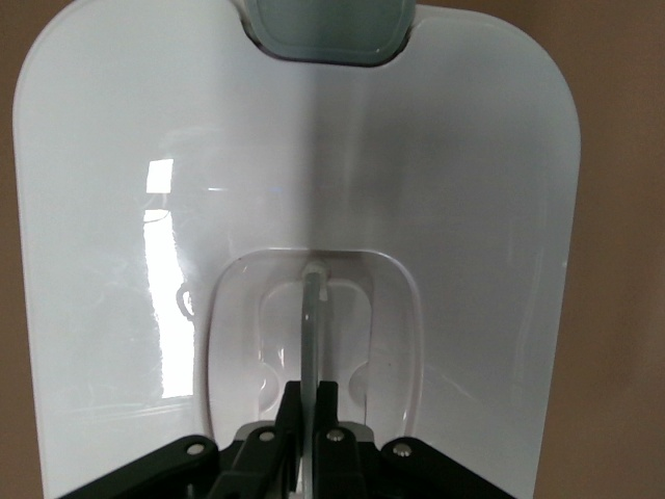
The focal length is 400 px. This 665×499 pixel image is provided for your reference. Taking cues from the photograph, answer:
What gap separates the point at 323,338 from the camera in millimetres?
181

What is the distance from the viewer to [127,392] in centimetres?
17.4

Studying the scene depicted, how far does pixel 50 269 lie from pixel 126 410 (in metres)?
0.07

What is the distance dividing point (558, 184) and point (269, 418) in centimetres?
17.3

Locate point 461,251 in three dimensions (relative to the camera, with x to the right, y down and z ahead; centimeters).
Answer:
(5.7, -0.1, 18.3)

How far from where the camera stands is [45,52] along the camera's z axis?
14.7cm

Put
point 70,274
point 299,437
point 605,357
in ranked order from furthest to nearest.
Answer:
point 605,357 → point 70,274 → point 299,437

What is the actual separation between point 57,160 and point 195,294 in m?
0.07

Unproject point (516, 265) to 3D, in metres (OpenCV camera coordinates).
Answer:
(0.085, 0.005, 0.188)

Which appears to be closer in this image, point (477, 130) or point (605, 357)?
point (477, 130)

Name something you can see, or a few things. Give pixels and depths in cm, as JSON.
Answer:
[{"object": "thin upright handle", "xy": [314, 312], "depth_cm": 16.5}]

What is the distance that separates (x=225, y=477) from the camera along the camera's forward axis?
0.303 feet

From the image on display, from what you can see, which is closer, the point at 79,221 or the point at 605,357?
the point at 79,221

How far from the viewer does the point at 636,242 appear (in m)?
0.32

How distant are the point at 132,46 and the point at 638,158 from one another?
335mm

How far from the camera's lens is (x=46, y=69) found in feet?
0.49

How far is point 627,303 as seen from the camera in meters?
0.33

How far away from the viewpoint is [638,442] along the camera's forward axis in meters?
0.38
